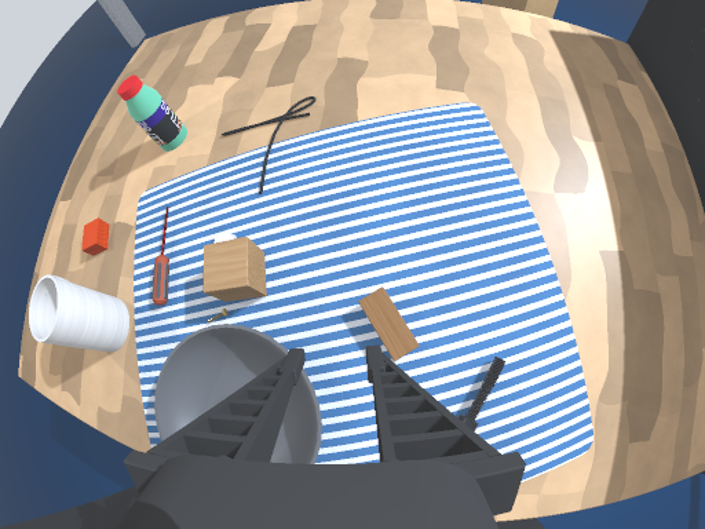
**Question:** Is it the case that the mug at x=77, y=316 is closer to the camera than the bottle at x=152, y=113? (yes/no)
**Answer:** yes

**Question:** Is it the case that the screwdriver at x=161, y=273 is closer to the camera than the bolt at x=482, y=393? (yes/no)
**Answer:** no

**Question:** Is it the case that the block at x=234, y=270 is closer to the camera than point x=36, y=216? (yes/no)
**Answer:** yes

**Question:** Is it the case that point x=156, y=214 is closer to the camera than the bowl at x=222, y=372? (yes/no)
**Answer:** no

